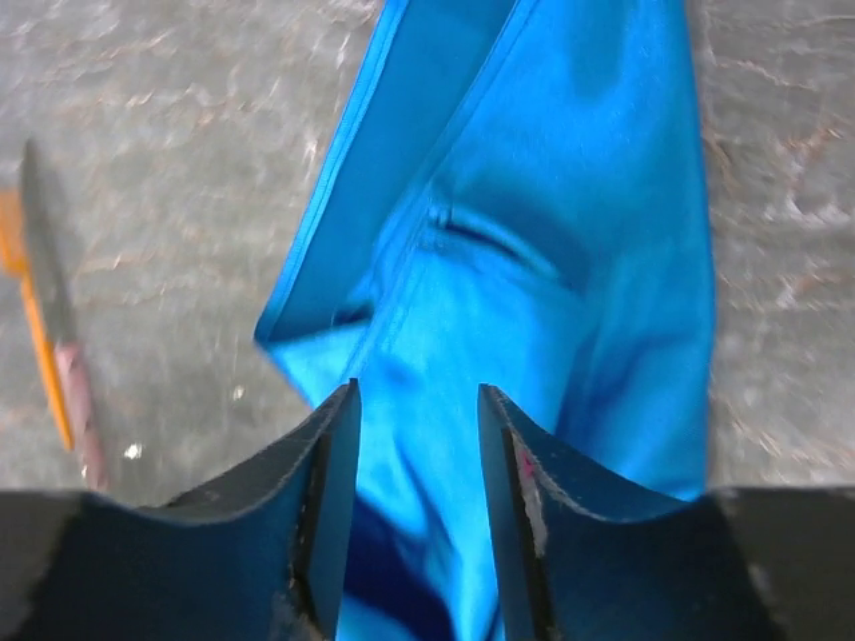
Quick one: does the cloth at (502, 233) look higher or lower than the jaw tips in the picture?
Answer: higher
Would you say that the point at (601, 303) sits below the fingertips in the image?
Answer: no
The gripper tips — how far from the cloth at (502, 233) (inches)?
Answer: 3.5 inches
